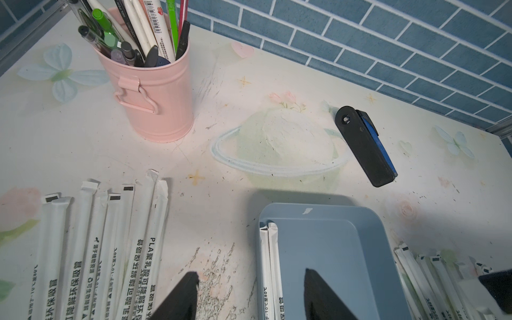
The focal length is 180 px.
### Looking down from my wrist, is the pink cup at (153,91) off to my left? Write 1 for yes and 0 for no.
1

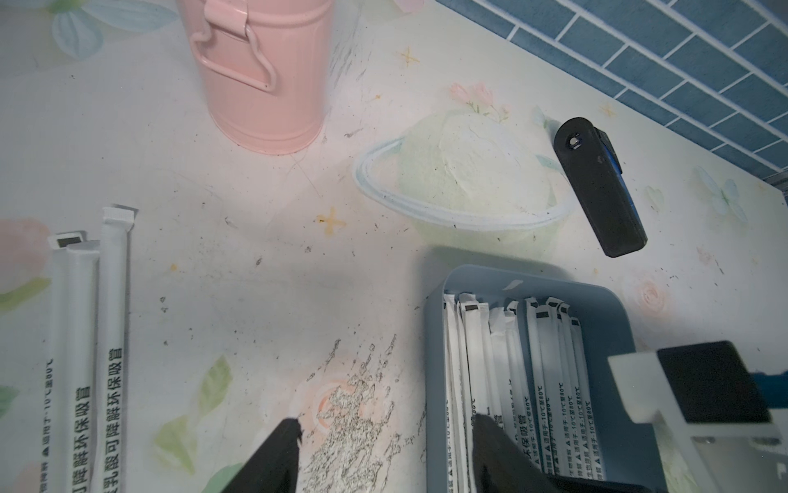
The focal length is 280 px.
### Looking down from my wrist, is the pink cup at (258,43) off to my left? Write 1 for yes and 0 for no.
1

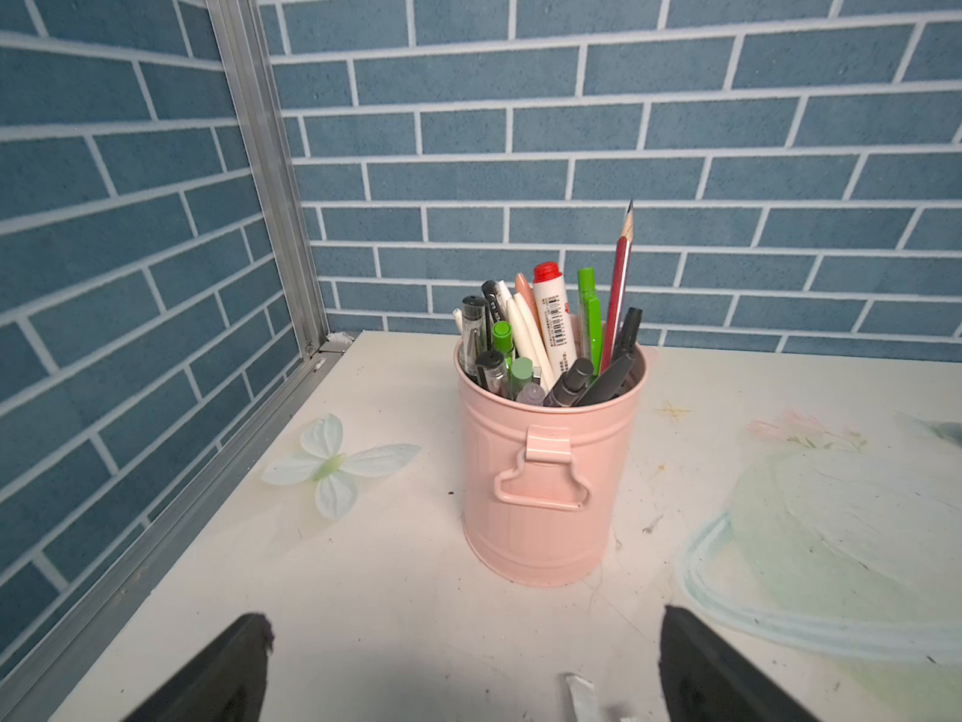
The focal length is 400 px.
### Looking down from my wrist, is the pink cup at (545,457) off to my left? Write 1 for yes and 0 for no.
0

